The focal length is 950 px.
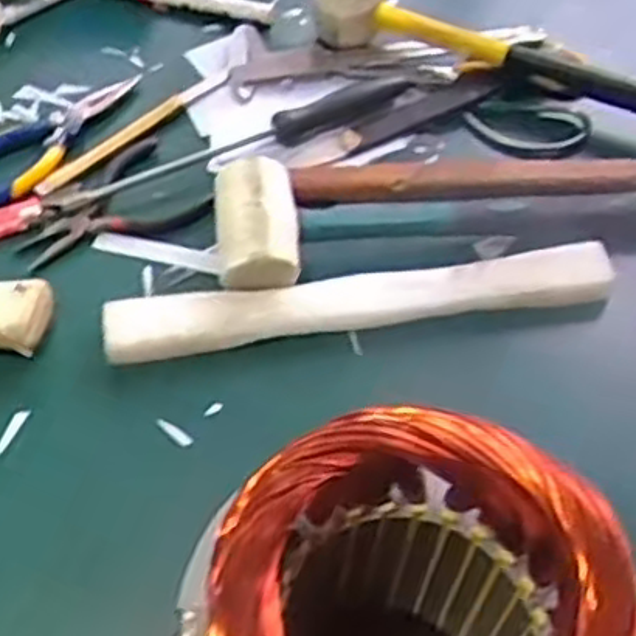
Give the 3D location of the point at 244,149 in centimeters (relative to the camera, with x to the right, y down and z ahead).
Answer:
(-5.1, -11.6, 64.6)

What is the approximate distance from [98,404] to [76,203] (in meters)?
0.144

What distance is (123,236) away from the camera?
23.35 inches

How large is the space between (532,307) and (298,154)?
189 millimetres

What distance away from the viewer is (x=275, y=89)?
0.685m

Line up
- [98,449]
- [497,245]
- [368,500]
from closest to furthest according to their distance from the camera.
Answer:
[368,500] → [98,449] → [497,245]

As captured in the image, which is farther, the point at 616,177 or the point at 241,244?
the point at 616,177

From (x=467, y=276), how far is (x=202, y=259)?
0.165 metres

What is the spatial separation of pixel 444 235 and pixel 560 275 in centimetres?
7.5

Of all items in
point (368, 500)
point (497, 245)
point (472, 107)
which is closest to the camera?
point (368, 500)

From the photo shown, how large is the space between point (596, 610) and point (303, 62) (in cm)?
48.9

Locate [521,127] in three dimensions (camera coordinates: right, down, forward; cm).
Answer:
(14.9, -13.9, 69.1)

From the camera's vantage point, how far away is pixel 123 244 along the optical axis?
0.592m

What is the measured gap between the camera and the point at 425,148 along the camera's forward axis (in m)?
0.660

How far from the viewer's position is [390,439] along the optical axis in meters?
0.320

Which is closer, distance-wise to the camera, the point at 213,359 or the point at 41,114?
the point at 213,359

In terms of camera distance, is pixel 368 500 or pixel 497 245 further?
pixel 497 245

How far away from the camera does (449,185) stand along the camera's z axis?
24.52 inches

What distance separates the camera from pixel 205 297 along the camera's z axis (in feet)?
1.808

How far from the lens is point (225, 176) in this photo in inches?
22.38

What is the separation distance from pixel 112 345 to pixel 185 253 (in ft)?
0.295

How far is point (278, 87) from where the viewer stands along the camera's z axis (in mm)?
687

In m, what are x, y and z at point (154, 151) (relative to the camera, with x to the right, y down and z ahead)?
(-0.115, -0.118, 0.658)
